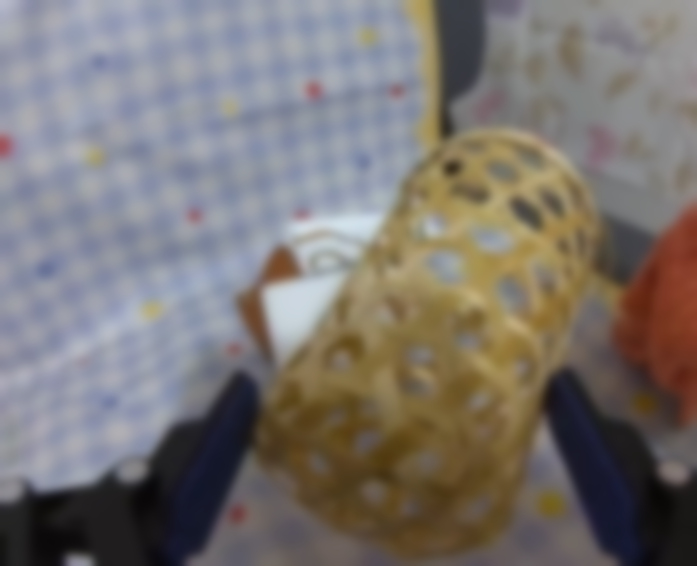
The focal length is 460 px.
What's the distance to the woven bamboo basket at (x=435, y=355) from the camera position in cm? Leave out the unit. 9.2
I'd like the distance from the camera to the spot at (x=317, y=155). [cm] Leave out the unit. 38.9
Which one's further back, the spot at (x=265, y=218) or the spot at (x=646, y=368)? spot at (x=265, y=218)
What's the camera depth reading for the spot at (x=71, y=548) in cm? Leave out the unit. 6.2
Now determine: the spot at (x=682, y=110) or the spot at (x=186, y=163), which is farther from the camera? spot at (x=682, y=110)
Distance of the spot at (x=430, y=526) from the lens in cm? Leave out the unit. 8.5
